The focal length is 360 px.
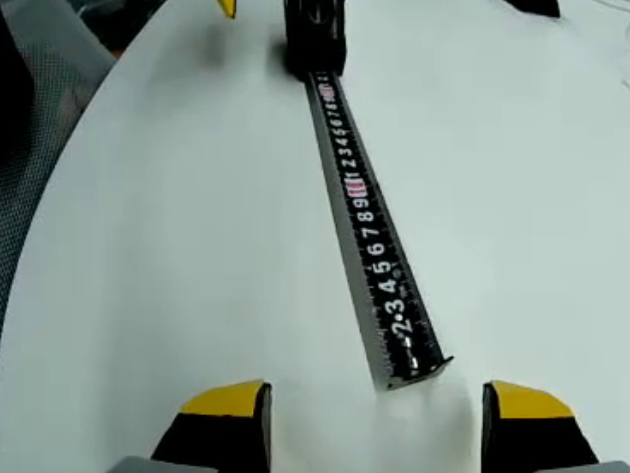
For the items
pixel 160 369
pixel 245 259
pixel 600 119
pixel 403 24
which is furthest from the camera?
pixel 403 24

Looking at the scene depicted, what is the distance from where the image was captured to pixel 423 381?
14.0 cm

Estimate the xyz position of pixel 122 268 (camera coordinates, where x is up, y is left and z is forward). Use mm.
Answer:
(-19, 109, 184)

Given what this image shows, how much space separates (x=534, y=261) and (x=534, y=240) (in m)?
0.01

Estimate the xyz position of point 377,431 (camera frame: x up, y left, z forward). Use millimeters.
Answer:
(-79, -22, 130)

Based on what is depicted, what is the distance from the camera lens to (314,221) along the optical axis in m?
0.19

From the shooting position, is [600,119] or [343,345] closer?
[343,345]

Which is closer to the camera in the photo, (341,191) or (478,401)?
(478,401)

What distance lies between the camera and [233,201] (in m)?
0.20

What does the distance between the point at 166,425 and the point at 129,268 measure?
8.8cm

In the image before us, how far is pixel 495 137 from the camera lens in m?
0.22

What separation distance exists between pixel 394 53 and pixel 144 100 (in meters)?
0.23

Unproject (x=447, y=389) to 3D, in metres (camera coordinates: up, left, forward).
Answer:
(-0.066, -0.053, 0.136)

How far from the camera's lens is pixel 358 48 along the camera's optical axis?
0.989ft

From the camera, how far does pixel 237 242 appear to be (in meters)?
0.19

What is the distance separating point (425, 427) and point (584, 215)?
0.16 metres

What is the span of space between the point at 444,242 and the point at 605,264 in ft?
0.33

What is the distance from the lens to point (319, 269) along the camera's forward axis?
0.17 metres

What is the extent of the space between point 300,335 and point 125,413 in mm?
95

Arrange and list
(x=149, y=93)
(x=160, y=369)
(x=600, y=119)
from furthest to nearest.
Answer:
(x=149, y=93), (x=600, y=119), (x=160, y=369)

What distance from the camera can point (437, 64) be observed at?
0.28 metres

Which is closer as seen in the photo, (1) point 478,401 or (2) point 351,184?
(1) point 478,401

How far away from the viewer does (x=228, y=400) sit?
9.6cm
